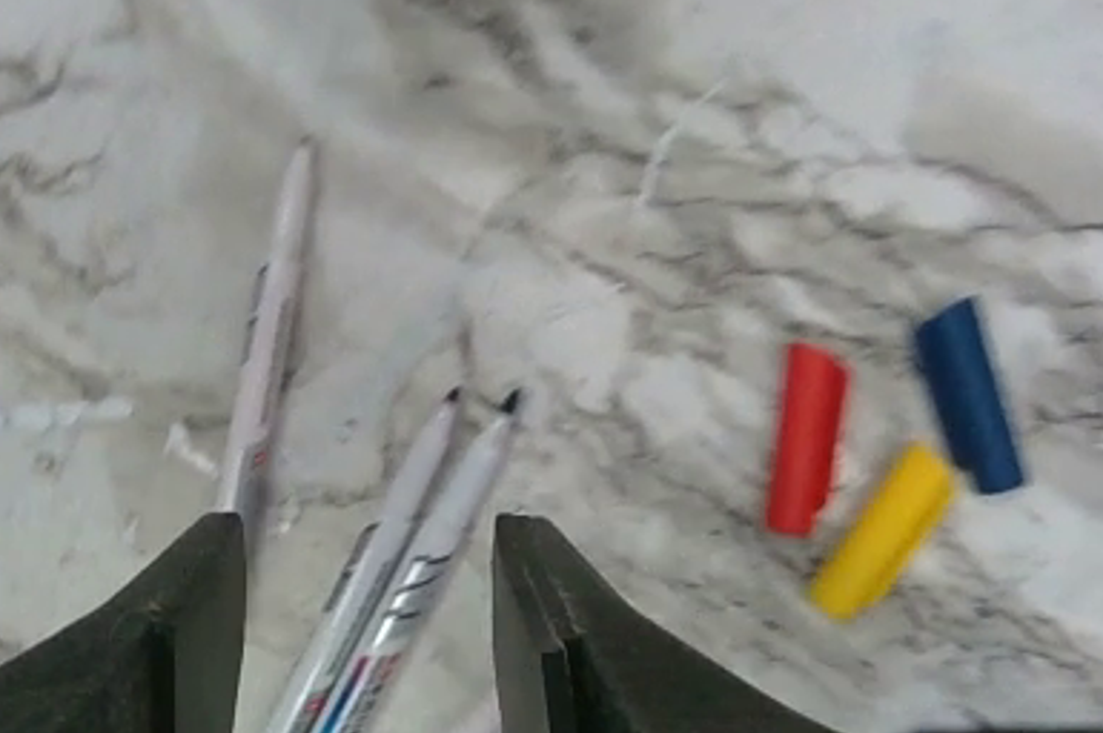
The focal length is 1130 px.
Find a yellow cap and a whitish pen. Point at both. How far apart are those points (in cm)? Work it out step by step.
Yellow cap: at (915, 491), depth ≈ 23.9 cm
Whitish pen: at (431, 559), depth ≈ 26.5 cm
Gap across the image ≈ 10.5 cm
Depth gap = 26.5 − 23.9 = 2.6 cm
Distance = √(gap across the image² + depth gap²) = √(10.5² + 2.6²) = 10.8 cm
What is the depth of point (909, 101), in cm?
25.1
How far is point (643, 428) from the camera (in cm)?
26.1
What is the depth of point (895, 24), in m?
0.252
